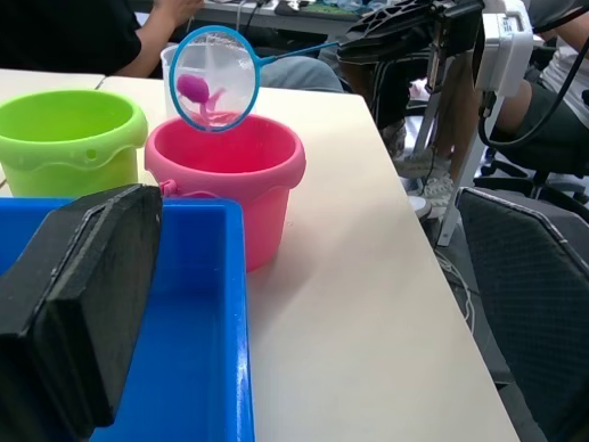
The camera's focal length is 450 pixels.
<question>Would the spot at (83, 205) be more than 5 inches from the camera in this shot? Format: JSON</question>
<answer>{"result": false}</answer>
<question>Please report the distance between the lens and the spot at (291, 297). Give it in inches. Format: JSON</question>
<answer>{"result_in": 12.0}</answer>
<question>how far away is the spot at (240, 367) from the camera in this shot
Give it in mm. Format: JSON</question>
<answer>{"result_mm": 172}</answer>
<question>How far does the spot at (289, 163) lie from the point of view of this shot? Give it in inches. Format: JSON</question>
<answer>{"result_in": 11.2}</answer>
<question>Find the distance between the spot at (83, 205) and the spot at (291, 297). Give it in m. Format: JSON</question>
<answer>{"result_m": 0.241}</answer>
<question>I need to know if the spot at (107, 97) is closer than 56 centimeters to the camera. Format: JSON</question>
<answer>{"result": true}</answer>
